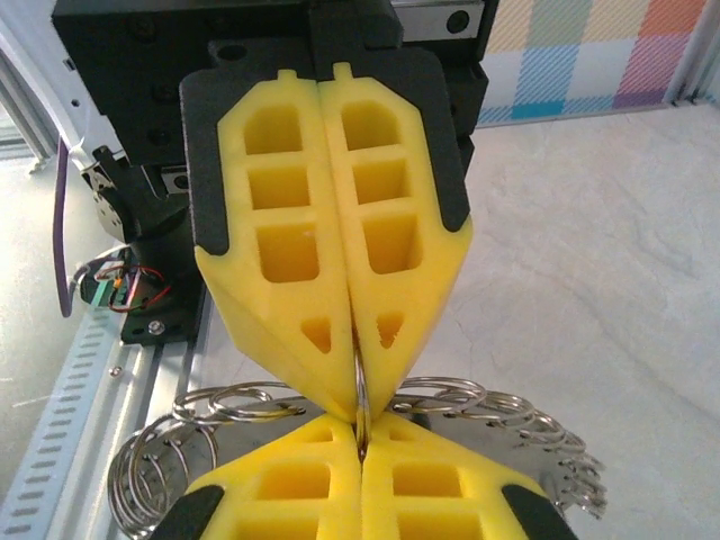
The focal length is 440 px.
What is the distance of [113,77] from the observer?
0.318 ft

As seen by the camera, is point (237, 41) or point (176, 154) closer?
point (237, 41)

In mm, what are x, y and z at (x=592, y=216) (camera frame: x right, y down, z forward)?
(265, -61, 490)

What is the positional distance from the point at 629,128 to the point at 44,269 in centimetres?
77.0

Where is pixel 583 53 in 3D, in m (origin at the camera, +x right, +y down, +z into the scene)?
(0.351, -0.335, 0.672)

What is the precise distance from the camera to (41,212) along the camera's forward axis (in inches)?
22.27

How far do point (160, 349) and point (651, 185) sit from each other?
57.2 cm

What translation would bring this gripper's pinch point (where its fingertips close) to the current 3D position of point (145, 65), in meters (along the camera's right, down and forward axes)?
(-0.047, -0.080, 0.004)

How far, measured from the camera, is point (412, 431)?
81mm

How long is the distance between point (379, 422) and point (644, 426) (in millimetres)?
326

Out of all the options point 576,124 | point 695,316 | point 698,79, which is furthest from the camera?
point 698,79

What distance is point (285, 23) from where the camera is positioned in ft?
0.310

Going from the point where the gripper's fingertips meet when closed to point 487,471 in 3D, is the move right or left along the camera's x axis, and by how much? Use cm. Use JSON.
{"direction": "right", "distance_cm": 1.8}

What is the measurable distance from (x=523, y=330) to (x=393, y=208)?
1.132 ft

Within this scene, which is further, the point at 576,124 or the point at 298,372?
the point at 576,124

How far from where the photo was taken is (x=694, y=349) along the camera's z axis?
363mm

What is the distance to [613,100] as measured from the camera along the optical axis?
733mm

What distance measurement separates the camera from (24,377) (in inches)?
15.23

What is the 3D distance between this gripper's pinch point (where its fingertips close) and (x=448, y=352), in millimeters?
297

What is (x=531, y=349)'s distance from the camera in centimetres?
37.4

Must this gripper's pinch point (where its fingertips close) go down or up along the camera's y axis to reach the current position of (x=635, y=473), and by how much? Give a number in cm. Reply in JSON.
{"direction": "down", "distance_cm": 10.3}

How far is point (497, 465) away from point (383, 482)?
19 millimetres

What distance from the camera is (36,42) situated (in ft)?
1.007

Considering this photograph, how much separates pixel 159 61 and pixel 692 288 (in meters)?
0.478

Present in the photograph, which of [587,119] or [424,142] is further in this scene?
[587,119]

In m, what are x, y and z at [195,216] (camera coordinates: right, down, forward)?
(-0.027, -0.009, 0.076)

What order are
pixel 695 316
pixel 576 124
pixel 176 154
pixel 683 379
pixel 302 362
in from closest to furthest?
pixel 302 362 < pixel 176 154 < pixel 683 379 < pixel 695 316 < pixel 576 124
